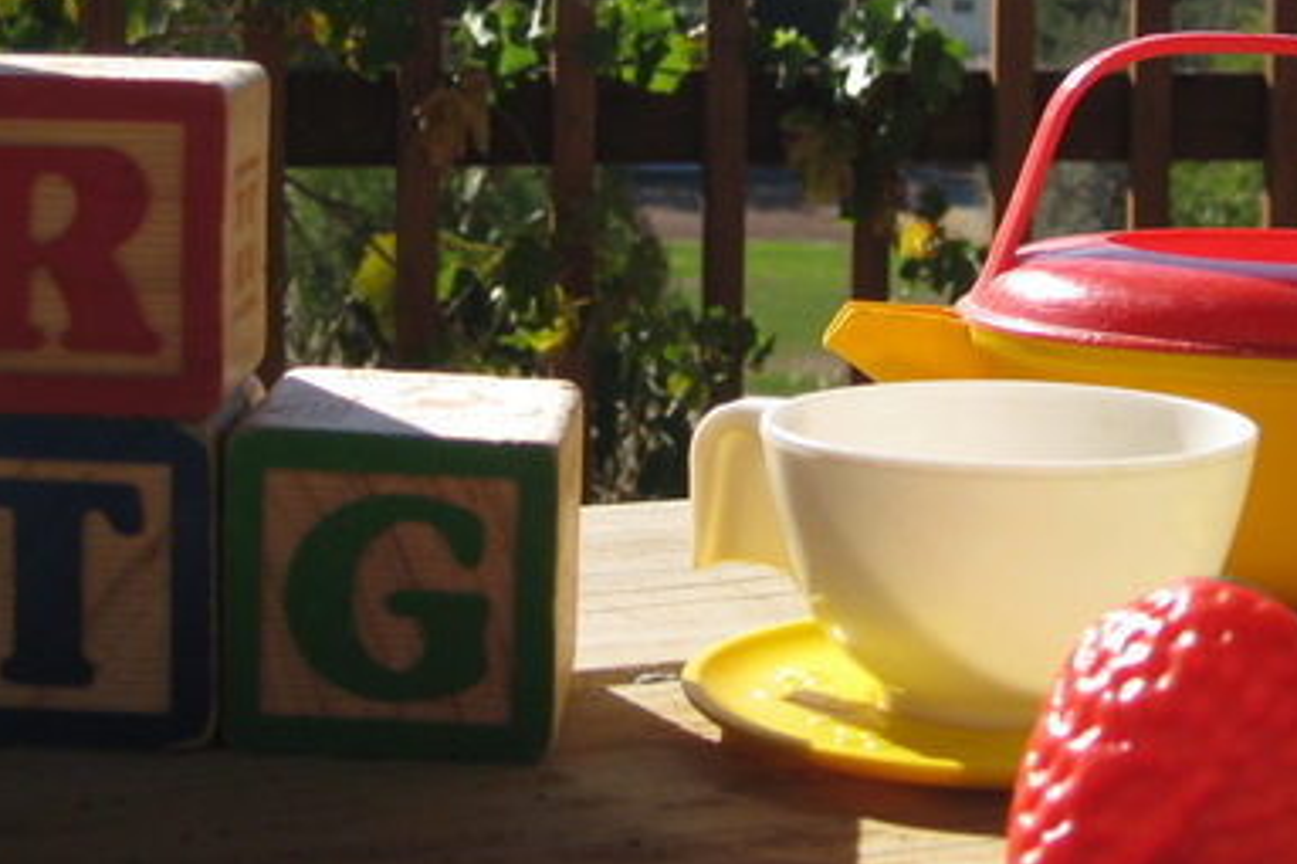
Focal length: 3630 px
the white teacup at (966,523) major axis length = 7 cm
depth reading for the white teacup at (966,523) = 46 cm
